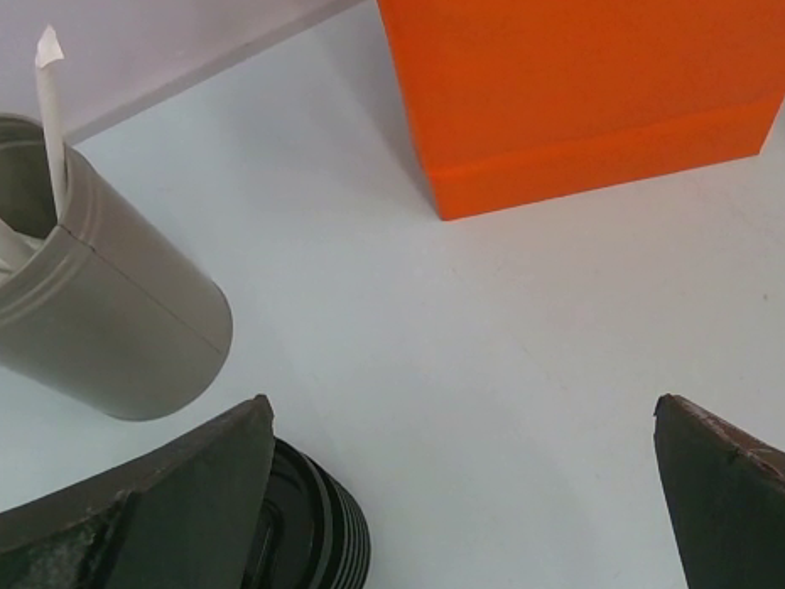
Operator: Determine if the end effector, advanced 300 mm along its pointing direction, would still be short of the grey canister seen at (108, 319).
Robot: no
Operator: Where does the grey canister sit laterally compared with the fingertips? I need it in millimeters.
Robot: 169 mm left
